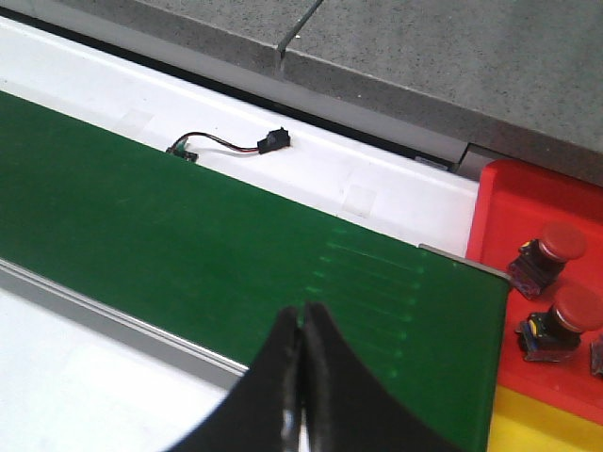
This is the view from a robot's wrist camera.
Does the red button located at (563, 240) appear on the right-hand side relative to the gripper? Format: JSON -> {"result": true}
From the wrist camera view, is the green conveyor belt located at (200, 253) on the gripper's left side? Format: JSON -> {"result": true}
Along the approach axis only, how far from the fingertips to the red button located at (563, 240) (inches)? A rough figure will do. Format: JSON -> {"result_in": 10}
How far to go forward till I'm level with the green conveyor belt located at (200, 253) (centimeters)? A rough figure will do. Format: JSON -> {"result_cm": 23}
